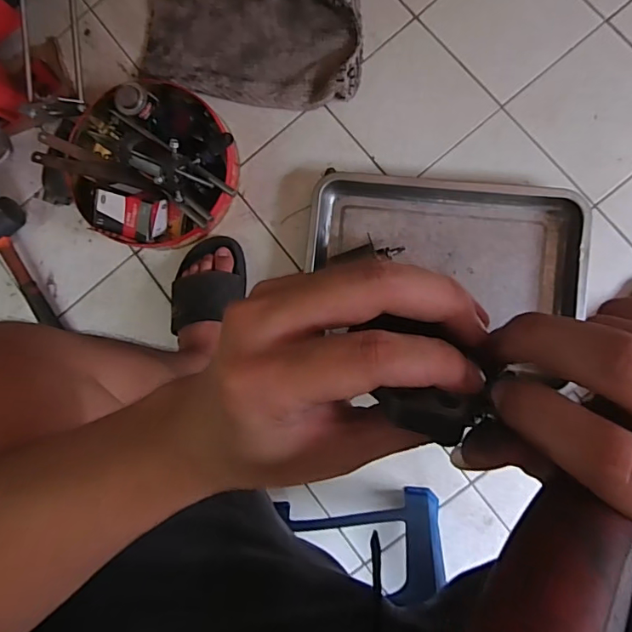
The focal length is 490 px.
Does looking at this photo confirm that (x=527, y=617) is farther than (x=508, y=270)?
No

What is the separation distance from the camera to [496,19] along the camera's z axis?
704mm

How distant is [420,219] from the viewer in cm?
74.5

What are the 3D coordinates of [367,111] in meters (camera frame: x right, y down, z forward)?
(0.080, -0.326, 0.734)

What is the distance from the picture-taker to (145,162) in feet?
2.18

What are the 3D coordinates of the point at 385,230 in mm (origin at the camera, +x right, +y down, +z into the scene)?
(107, -136, 751)

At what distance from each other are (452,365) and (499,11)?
757 mm

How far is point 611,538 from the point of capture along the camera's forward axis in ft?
0.50

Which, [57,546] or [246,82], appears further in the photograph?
[246,82]

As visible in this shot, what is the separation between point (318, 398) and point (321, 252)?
591 millimetres

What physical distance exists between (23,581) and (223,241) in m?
0.57

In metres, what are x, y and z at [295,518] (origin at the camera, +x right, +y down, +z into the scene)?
(-0.033, 0.289, 0.773)

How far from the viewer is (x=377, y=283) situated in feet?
0.55

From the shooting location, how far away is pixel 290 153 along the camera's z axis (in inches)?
29.99

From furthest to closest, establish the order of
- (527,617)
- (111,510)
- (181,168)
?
1. (181,168)
2. (111,510)
3. (527,617)

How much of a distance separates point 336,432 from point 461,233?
0.61m

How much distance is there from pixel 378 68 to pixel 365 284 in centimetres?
68.4

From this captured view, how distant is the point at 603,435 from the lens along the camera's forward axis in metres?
0.15

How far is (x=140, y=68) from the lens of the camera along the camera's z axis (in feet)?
2.47

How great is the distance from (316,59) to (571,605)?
2.488 feet

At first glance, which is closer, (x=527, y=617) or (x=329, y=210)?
(x=527, y=617)

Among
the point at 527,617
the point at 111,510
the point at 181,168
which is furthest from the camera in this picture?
the point at 181,168

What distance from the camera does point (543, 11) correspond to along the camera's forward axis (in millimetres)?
696
